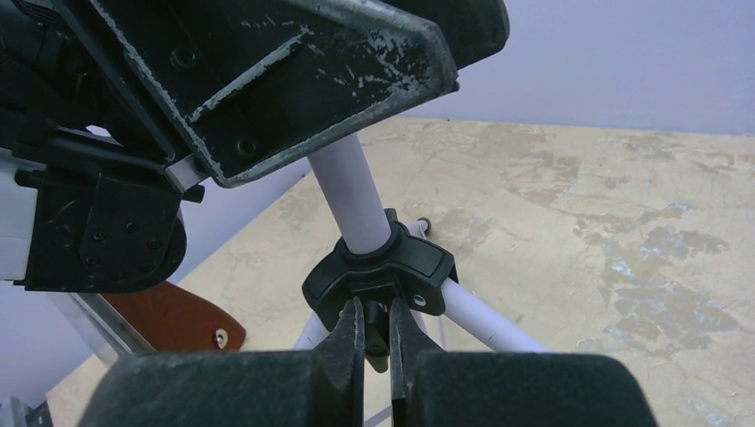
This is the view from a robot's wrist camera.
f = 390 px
[request] How far in front of the end effector tip, along its axis, is the black plastic leg collar at pixel (378, 267) in cm? Number only.
[reply] 1.5
